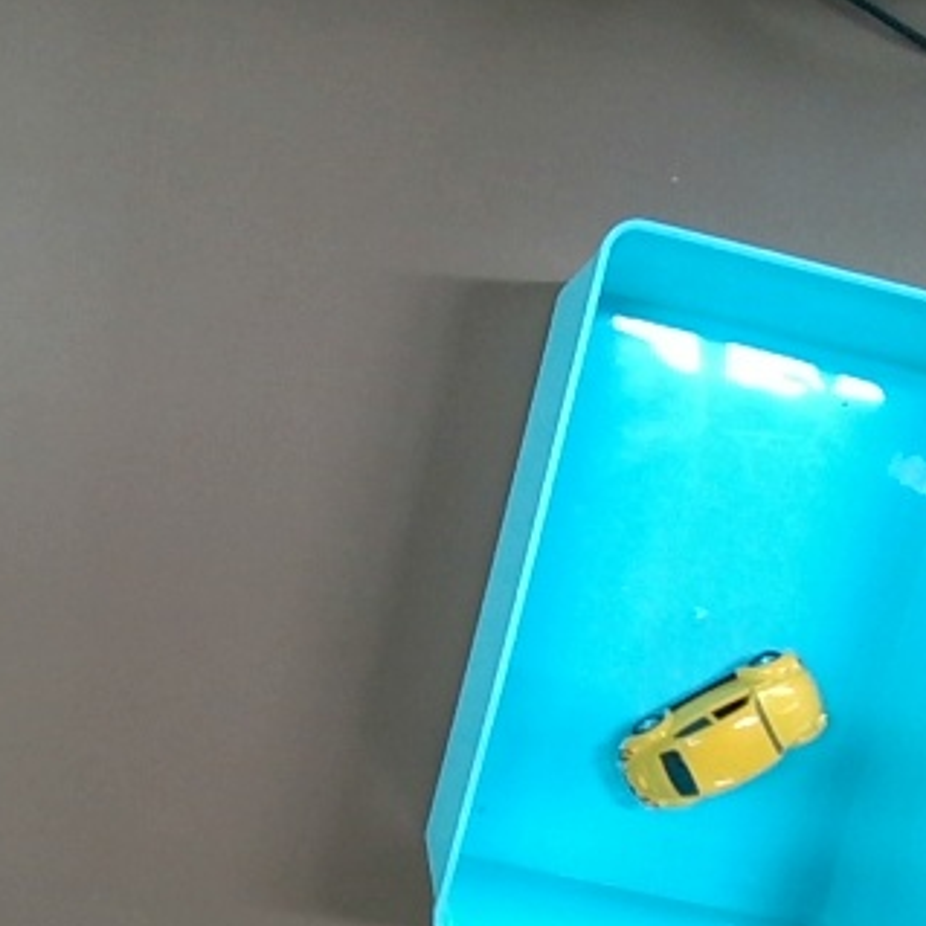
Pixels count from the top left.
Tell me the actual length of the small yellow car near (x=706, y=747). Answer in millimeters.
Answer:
105
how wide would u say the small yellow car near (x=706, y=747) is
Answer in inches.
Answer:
1.9
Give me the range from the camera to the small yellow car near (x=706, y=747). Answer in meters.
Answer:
0.557
